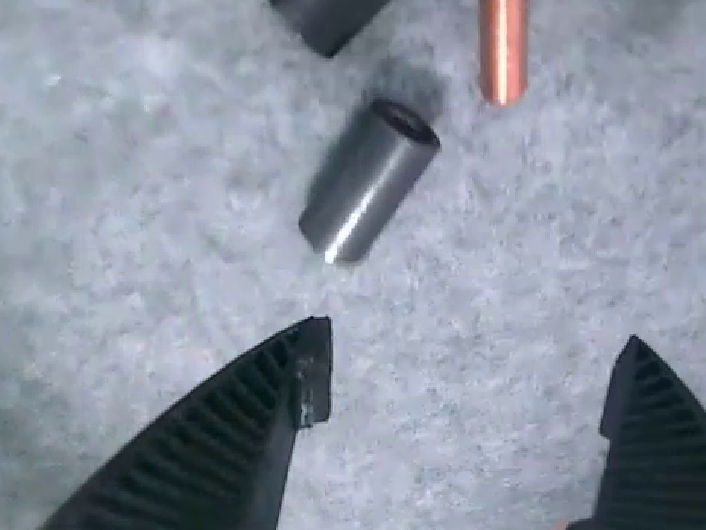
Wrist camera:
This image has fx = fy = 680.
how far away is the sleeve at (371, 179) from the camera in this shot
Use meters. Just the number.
0.145
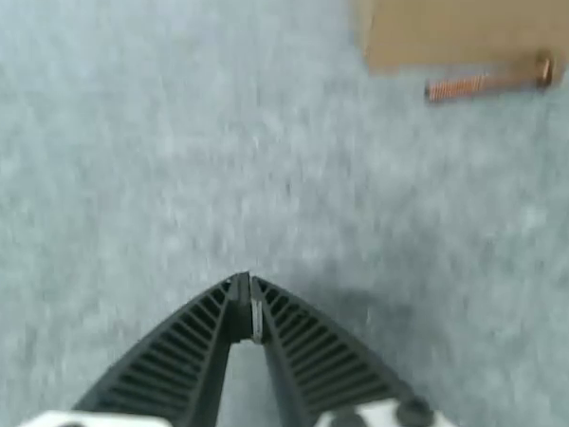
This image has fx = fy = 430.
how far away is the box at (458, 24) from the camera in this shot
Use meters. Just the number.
0.235
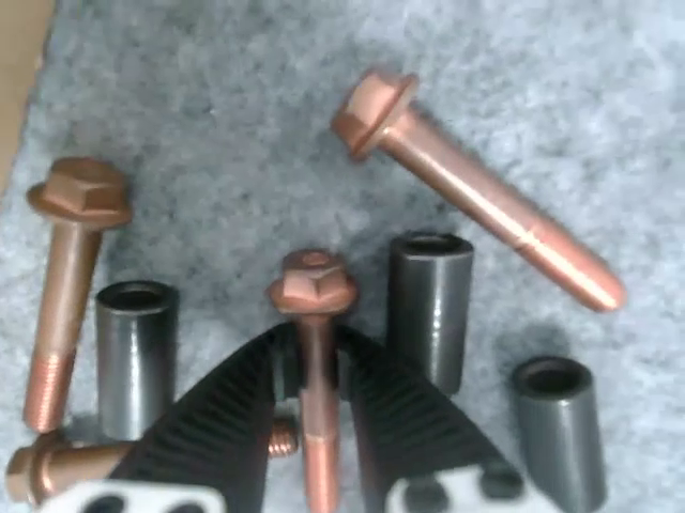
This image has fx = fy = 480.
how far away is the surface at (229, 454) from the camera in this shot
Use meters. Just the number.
0.085
